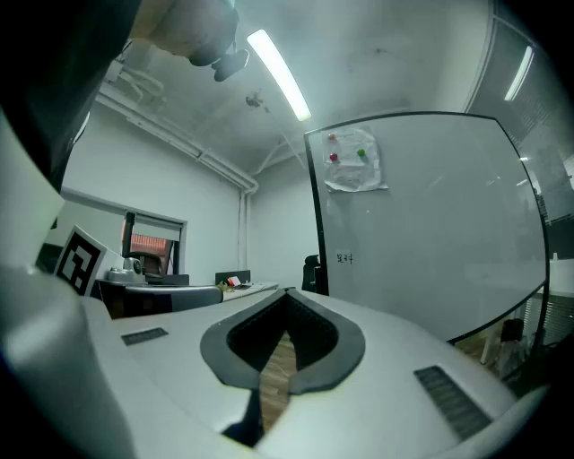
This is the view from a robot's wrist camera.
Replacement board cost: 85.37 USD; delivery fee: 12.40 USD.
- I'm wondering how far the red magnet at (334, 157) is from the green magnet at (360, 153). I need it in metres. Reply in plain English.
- Around 0.10 metres, point to point.
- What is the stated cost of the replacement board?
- The stated cost of the replacement board is 85.37 USD.
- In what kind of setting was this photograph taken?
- The photograph was taken indoors, in what appears to be an office or workroom.
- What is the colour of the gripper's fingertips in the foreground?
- The gripper's fingertips are dark grey to black.
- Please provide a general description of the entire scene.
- A wide-angle view shows a pale gripper body with dark jaws in the foreground of an indoor room. A large board with a sheet attached to it stands on the right, while a window, desks and a black-and-white patterned marker are visible on the left. Pipes run along the upper wall, and a long, bright light is fixed overhead.
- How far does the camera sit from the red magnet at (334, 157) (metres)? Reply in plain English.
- It's roughly 0.46 metres from the lens.
